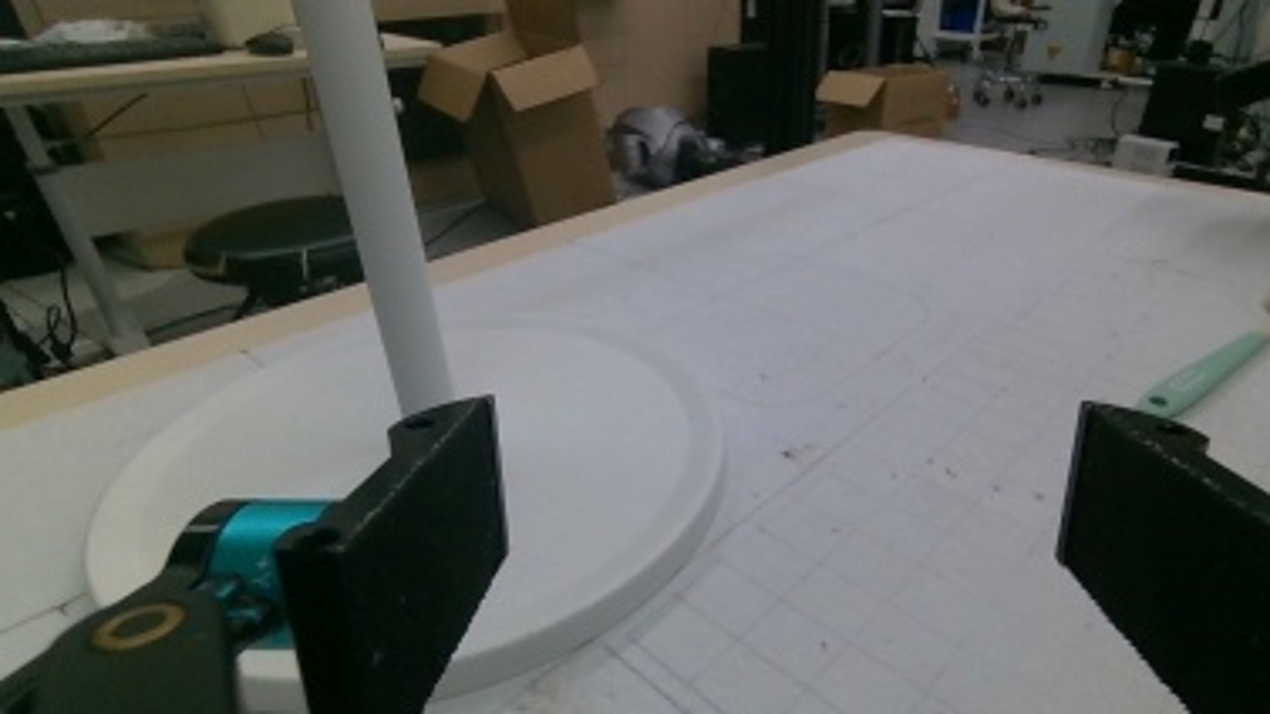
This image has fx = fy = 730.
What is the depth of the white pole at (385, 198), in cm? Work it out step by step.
True size ≈ 1.8 cm
Edges: (350, 208), (412, 192)
Size in pixels = √((412 - 350)² + (208 - 192)²) = 64 px
Distance = focal length × true size / size in pixels = 730 × 1.8 / 64 = 20.5 cm
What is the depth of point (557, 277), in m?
0.424
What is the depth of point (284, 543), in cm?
6.5
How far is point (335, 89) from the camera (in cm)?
19.8
